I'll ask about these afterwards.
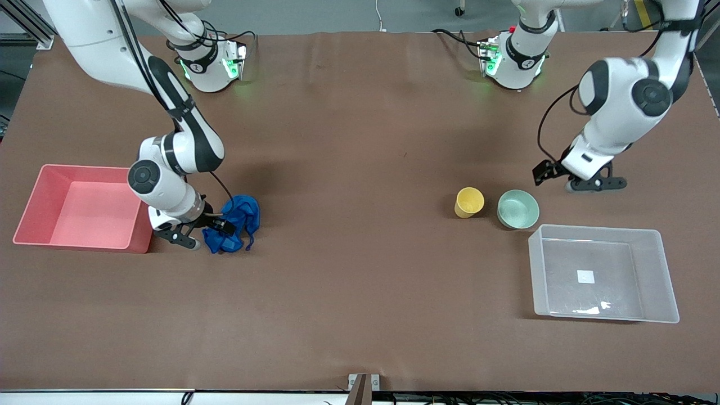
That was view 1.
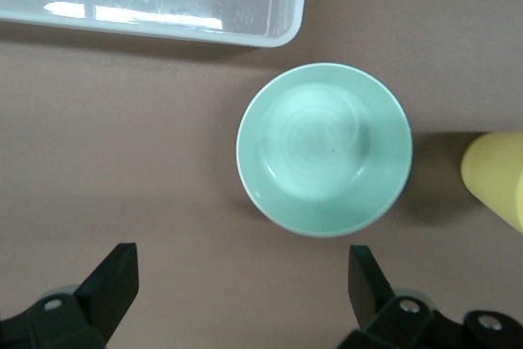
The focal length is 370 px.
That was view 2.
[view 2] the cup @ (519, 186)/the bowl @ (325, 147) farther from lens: The bowl
